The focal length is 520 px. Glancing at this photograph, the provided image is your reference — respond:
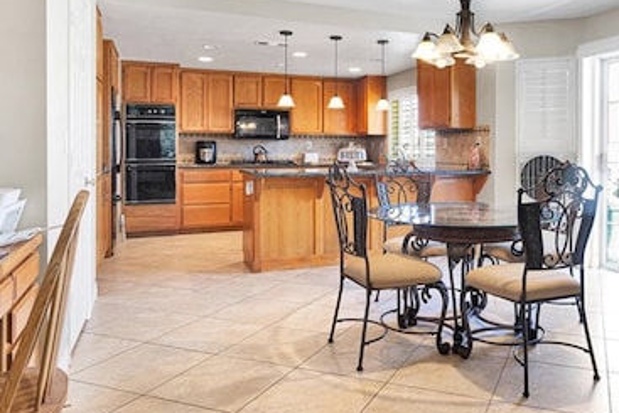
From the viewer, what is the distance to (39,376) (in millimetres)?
1511

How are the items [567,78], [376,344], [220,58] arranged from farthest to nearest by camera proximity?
[220,58]
[567,78]
[376,344]

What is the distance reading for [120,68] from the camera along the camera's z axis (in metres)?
6.97

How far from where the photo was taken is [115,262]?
5550 millimetres

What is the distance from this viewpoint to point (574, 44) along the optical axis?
14.9 feet

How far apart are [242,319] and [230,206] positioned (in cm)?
405

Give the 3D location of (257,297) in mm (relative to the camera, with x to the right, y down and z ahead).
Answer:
(-363, 662, 4094)

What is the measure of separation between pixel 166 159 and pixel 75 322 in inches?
165

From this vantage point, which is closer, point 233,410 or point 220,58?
point 233,410

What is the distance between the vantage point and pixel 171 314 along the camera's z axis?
12.4ft

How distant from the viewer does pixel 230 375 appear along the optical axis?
2.76 meters

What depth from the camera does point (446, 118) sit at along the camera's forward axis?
17.1ft

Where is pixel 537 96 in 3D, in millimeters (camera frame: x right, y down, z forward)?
(2238, -1073, 4760)

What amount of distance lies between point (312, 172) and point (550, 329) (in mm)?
2436

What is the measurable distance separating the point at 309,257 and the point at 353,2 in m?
2.37

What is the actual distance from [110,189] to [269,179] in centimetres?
188

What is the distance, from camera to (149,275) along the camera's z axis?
4.95m

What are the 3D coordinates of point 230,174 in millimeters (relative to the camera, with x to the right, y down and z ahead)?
(-1057, -472, 7452)

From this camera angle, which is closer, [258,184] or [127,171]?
[258,184]

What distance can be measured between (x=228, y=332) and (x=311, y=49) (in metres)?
3.65

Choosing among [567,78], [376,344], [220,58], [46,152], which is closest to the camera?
[46,152]

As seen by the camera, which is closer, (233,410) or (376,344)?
(233,410)

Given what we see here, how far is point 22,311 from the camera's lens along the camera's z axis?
2.11 m
